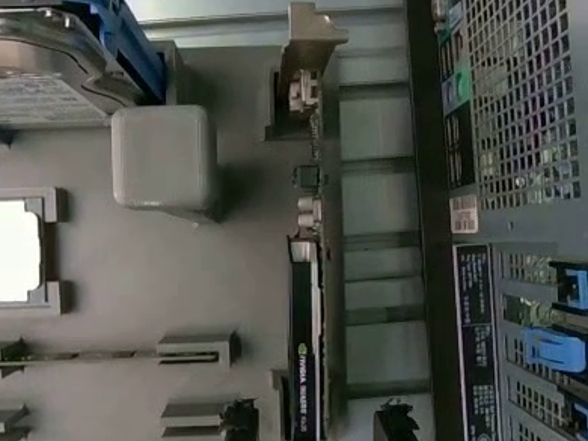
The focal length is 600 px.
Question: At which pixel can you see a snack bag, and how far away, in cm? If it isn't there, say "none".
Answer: none

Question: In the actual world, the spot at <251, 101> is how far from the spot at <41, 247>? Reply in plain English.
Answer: I'd say 12.9 cm.

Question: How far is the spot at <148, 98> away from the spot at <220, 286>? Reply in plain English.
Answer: Close to 10.3 cm.

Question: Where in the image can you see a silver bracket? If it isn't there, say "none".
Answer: <309, 57>

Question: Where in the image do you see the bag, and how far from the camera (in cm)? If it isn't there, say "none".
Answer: none

